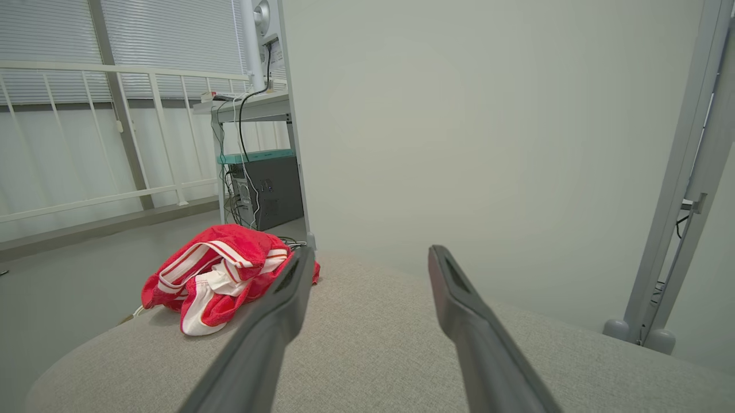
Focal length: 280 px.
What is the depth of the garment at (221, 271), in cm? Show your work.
Physical size: about 17.1 cm
Edges: (175, 310), (266, 234)
Size in the image = sqrt((266 - 175)^2 + (310 - 234)^2) = 119 px
Distance = focal length * physical size / size in the image = 280 * 17.1 / 119 = 40.2 cm
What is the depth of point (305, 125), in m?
0.946
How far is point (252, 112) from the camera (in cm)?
119.7
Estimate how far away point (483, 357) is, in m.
0.065
